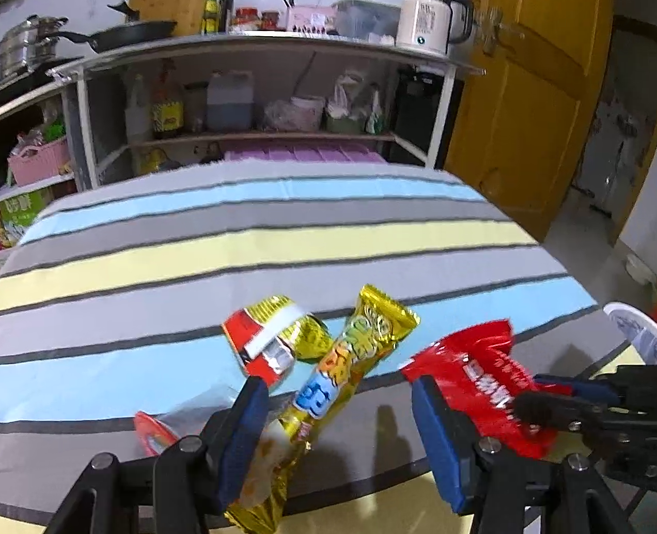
Operator: Let me check the distance from the spot at (514, 166) to the spot at (104, 274). I need it in millimetres. Number only.
Robot: 1343
Operator: Camera distance of the spot at (104, 274), in millimetres? Number only.
Robot: 197
Operator: Quick one: depth of the spot at (301, 81), in millimetres? Number only.
Robot: 1075
Operator: How far into the scene is the spot at (249, 42), counting from the camera, in millimetres? Number only.
Robot: 647
